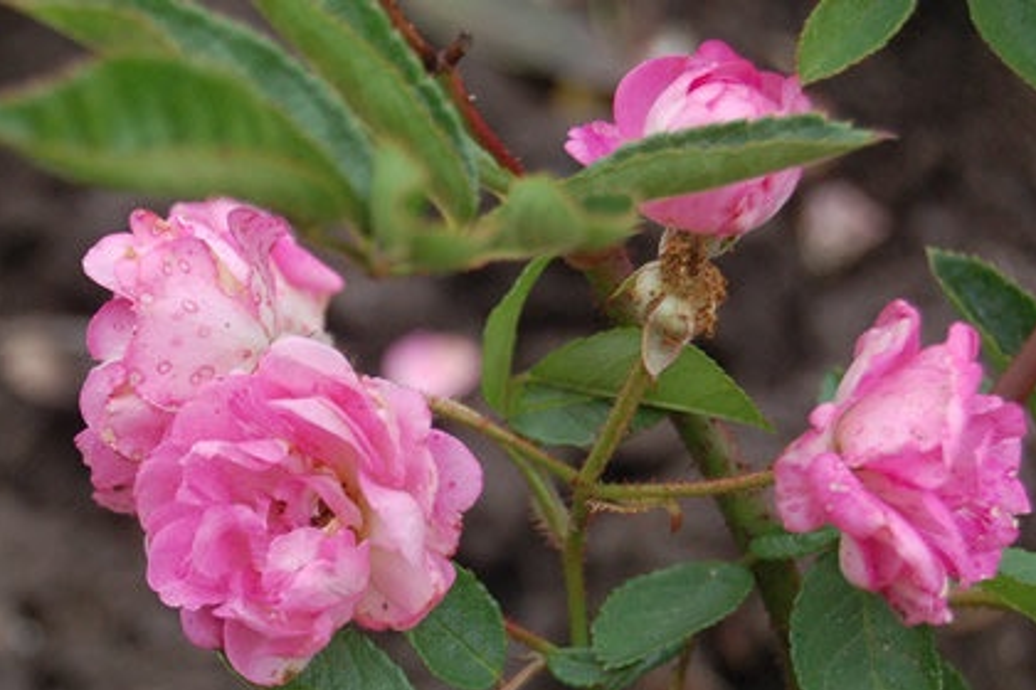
What size is the green leaf at (714, 156) along its longest edge?
A: 3.9 cm
B: 2.5 cm

A

Can you estimate how wide the green stem at (588, 494) actually is?

0.3 cm

closer one? the green stem at (588, 494) / the green leaf at (714, 156)
A: the green leaf
B: the green stem

A

